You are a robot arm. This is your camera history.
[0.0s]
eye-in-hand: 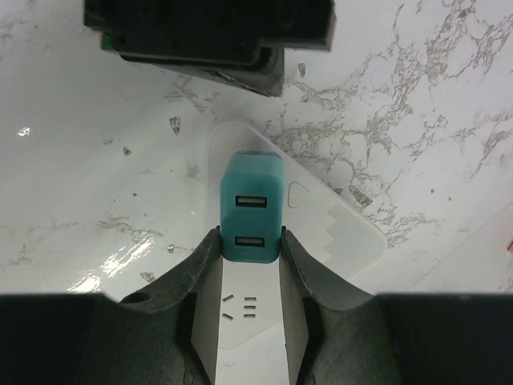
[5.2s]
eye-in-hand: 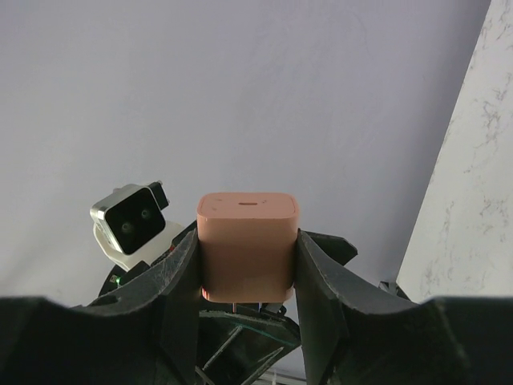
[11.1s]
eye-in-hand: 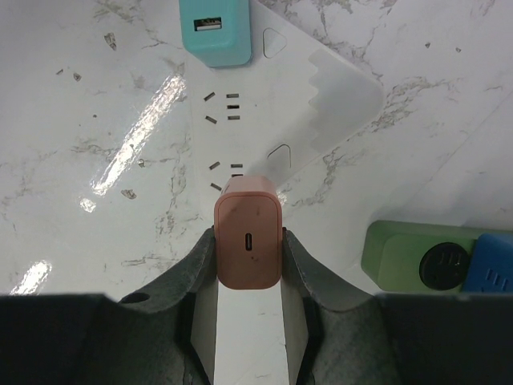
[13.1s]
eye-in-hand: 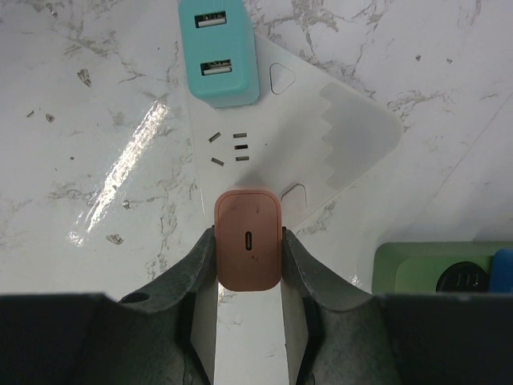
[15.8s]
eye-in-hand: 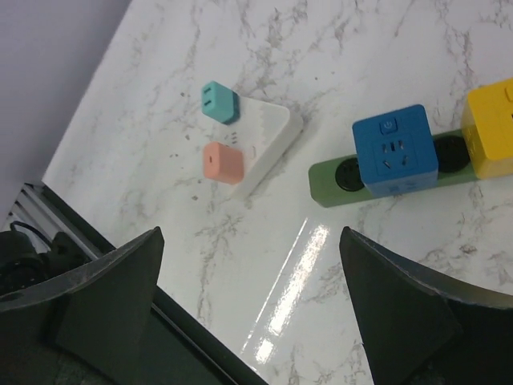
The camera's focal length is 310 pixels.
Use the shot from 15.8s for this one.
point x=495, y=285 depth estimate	276 mm.
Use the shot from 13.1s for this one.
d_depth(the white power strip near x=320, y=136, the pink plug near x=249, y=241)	81 mm.
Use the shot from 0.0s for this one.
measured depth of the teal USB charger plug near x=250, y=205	125 mm.
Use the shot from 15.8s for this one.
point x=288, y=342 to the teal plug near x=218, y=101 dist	294 mm.
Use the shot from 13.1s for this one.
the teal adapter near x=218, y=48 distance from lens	122 mm.
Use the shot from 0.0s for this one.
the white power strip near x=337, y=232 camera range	216 mm.
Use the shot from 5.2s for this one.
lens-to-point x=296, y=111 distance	635 mm.
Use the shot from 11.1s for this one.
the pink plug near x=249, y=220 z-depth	126 mm.
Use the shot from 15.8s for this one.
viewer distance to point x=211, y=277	418 mm.
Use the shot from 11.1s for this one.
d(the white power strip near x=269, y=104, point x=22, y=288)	235 mm.
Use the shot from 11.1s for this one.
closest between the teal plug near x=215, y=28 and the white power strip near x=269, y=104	The teal plug.
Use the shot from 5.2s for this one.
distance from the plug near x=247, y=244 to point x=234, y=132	548 mm.
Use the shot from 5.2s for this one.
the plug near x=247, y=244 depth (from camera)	122 mm.
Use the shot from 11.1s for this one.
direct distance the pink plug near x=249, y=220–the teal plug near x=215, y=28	85 mm.
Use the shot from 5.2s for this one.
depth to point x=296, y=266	132 mm.
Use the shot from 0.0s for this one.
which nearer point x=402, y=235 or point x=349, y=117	Point x=349, y=117.
